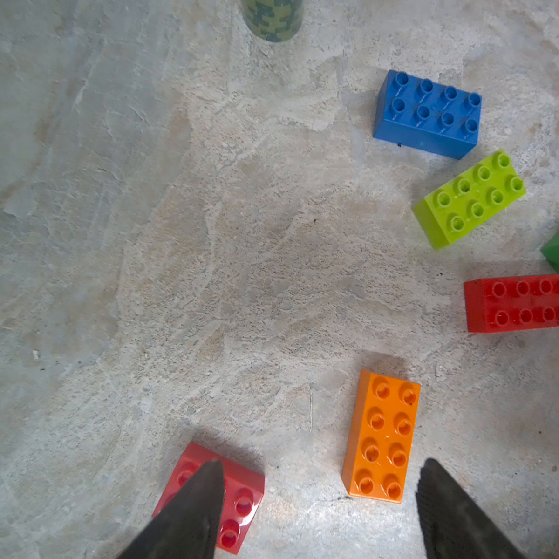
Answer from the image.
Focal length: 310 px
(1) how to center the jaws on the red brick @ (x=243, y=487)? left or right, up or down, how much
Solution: 0.040 metres to the left and 0.068 metres down, then it's aligned.
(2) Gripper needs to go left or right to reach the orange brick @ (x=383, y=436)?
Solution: The orange brick @ (x=383, y=436)? right.
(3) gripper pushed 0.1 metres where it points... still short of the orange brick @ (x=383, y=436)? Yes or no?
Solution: no
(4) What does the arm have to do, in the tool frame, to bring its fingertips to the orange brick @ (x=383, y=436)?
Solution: In the end effector's own frame, reaching the orange brick @ (x=383, y=436) takes a move of 0.034 metres to the right, 0.055 metres down and 0.057 metres forward.
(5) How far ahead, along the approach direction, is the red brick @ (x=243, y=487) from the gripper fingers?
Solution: 0.039 metres or so.
